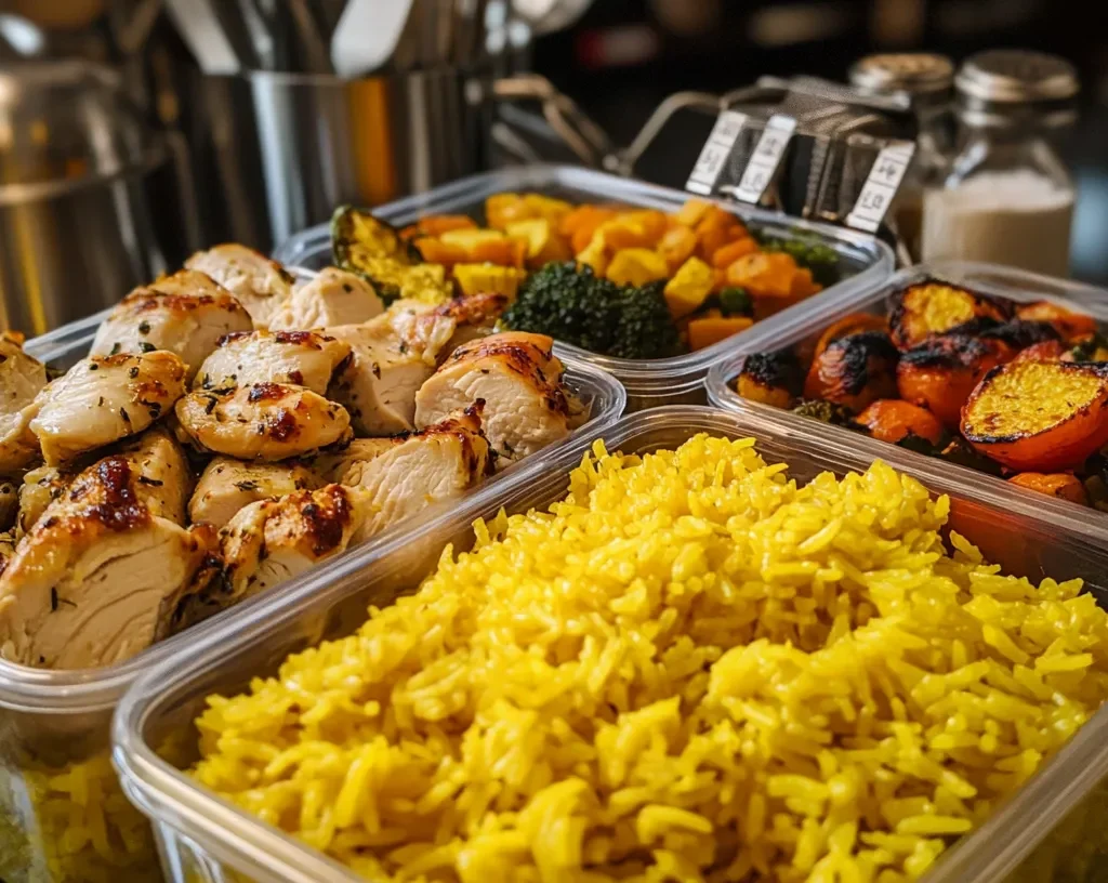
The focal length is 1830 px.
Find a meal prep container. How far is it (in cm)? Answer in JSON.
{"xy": [629, 192], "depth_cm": 62.5}
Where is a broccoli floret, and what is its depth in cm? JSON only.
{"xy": [594, 314], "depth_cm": 51.9}
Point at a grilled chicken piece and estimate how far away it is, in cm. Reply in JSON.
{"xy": [273, 547], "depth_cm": 40.7}
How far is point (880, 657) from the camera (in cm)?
37.1
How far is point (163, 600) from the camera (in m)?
0.40
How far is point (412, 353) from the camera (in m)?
0.47
